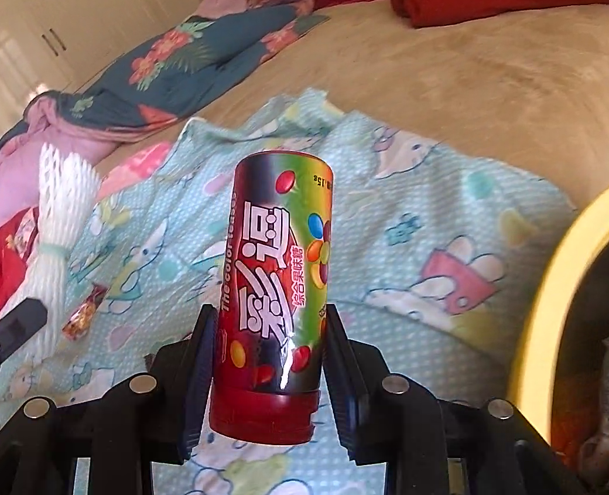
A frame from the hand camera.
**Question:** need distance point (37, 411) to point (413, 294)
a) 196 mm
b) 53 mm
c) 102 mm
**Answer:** a)

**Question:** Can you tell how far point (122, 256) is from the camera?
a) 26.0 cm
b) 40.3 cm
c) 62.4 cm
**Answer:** b)

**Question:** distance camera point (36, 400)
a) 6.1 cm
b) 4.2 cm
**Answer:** a)

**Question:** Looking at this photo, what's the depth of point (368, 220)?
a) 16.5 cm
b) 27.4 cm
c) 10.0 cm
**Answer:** b)

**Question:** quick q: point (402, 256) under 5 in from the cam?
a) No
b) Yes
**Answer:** a)

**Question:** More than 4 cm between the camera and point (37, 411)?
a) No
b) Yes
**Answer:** b)

